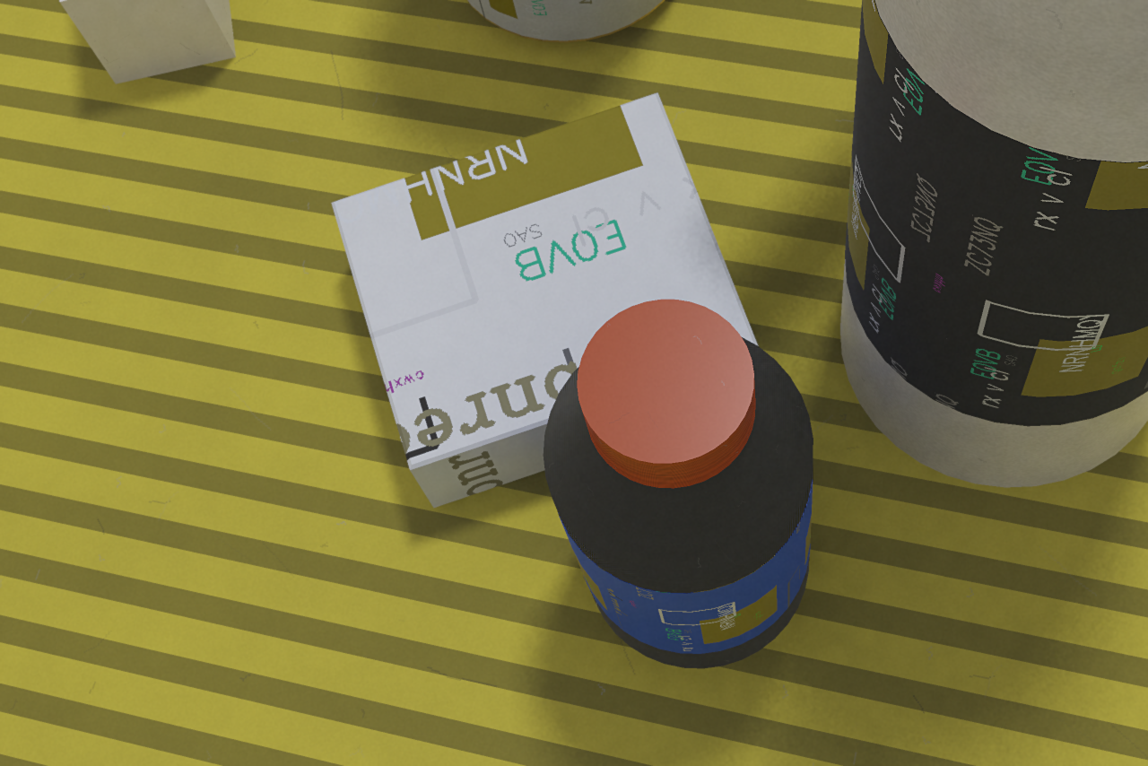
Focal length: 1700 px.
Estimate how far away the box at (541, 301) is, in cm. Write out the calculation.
Real size ≈ 8.1 cm
Endpoints: (377, 357), (716, 242)
Apparent size = sqrt((716 - 377)^2 + (357 - 242)^2) = 358 px
Distance = focal length * real size / apparent size = 1700 * 8.1 / 358 = 38.5 cm
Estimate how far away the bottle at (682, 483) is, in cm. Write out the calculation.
Real size ≈ 4.9 cm
Endpoints: (548, 483), (812, 483)
Apparent size = 812 - 548 = 264 px
Distance = focal length * real size / apparent size = 1700 * 4.9 / 264 = 31.6 cm
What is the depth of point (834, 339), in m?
0.405
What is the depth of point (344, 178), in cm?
43.7
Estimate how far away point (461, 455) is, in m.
0.376
